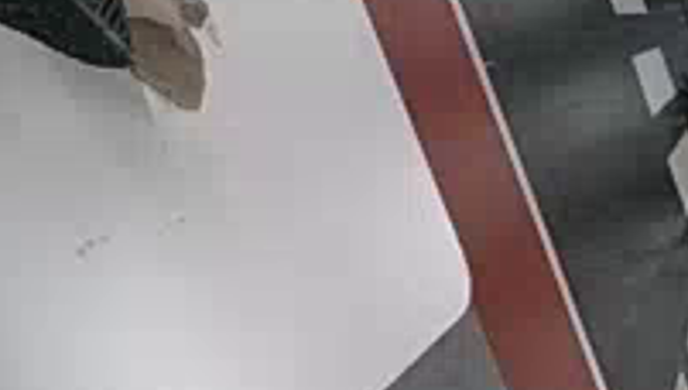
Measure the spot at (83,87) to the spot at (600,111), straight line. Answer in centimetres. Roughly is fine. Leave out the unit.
477
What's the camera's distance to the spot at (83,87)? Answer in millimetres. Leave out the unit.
344
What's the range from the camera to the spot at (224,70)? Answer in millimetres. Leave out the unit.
425
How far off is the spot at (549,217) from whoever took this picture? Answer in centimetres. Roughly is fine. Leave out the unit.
326
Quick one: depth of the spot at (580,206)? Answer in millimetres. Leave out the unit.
3714
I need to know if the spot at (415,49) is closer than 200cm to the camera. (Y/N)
N
